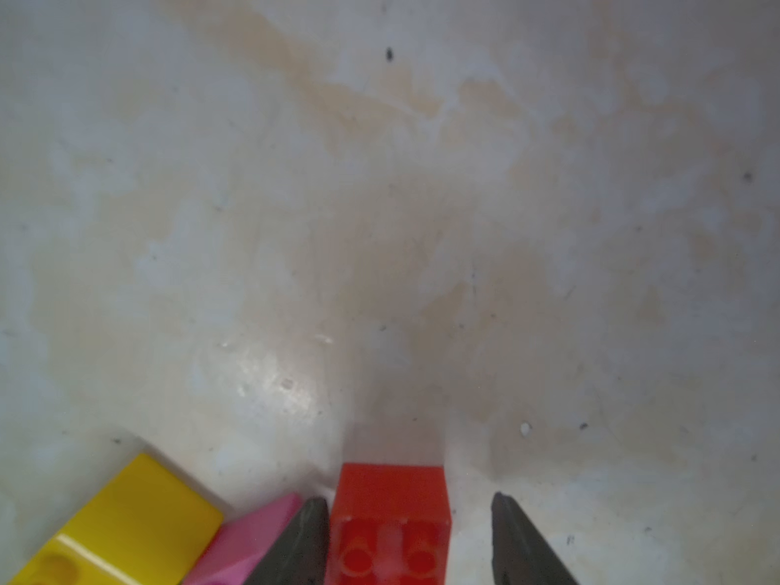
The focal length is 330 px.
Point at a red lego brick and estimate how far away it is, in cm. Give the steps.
Position in the image: (390, 520)
Edges: (330, 528), (450, 533)
Apparent size = sqrt((450 - 330)^2 + (533 - 528)^2) = 120 px
True size ≈ 3.0 cm
Depth = focal length * true size / apparent size = 330 * 3.0 / 120 = 8.2 cm
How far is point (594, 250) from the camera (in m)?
0.086
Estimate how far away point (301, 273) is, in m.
0.087
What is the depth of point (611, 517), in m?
0.110
